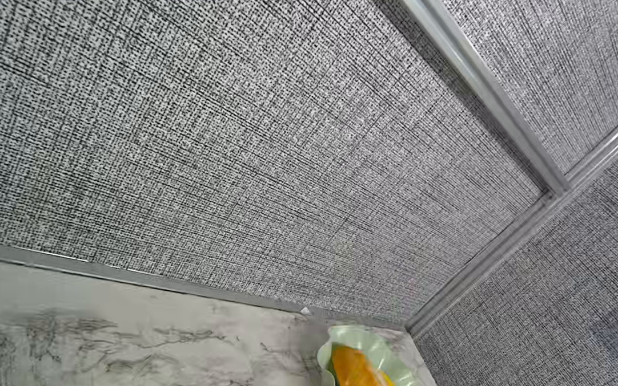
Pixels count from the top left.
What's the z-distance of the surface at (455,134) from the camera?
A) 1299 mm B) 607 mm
B
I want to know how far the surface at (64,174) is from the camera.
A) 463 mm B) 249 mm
A
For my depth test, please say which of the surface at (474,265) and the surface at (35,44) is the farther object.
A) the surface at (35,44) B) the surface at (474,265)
B
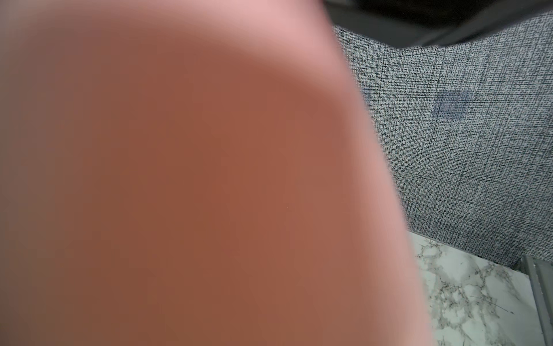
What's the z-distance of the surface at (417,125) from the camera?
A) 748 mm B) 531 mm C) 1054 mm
B
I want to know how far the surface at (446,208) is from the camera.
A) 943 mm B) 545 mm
B
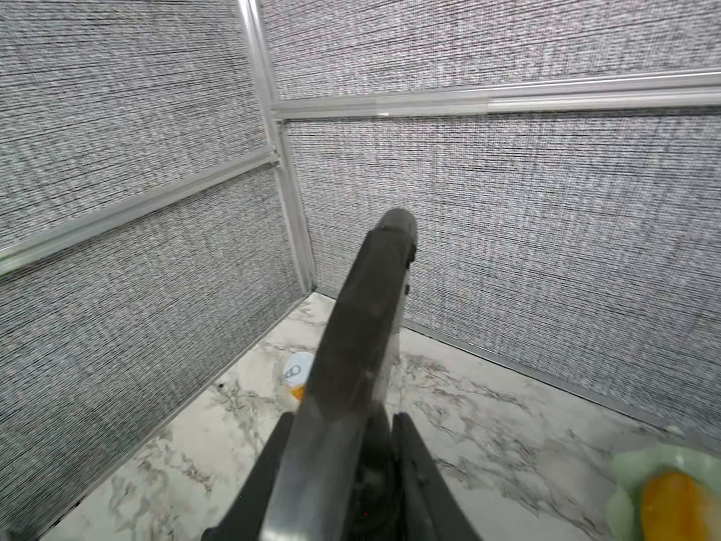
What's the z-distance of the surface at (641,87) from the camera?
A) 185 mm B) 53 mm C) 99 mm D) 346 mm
D
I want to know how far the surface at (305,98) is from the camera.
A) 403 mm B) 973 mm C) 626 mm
C
